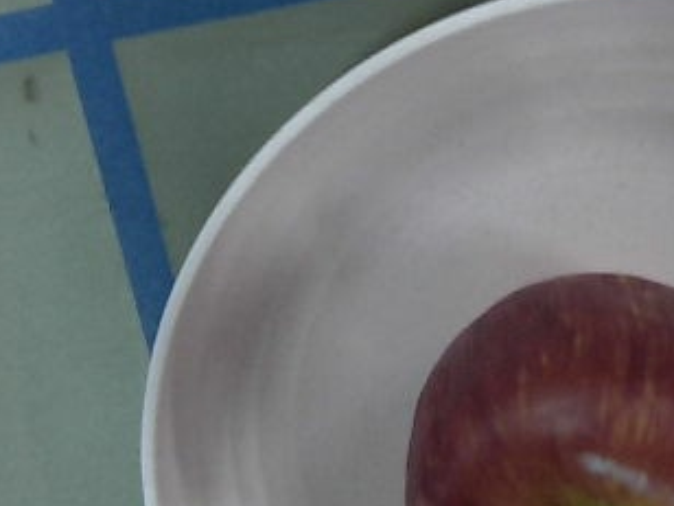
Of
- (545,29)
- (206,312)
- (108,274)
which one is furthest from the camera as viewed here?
(108,274)

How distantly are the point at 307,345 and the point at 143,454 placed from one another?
40mm

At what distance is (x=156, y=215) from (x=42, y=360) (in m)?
0.044

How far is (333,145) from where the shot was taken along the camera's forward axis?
195 millimetres

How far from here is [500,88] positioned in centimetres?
19.5

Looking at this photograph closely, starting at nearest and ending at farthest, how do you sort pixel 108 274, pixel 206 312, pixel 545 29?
pixel 545 29 → pixel 206 312 → pixel 108 274

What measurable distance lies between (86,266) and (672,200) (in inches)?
5.03

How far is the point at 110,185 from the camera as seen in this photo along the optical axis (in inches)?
8.78

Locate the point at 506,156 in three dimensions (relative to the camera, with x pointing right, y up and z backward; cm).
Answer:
(3.5, 2.0, -20.5)

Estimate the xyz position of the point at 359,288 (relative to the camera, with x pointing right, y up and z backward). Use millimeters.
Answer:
(5, -7, -218)

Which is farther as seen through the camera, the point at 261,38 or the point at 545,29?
the point at 261,38

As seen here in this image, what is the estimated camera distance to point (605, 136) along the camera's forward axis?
20.2 cm

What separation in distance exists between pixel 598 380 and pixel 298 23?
9.7 centimetres

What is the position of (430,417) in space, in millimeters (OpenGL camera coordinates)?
(16, -28, -178)

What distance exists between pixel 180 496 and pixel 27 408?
48 mm

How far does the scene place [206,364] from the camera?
0.211 m

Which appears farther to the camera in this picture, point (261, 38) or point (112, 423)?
point (112, 423)

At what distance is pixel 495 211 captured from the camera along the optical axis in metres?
0.210

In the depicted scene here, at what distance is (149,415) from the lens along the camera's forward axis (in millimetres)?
204

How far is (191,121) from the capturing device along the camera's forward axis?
21.7 centimetres

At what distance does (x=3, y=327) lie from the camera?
0.236 metres

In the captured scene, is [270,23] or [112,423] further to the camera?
[112,423]
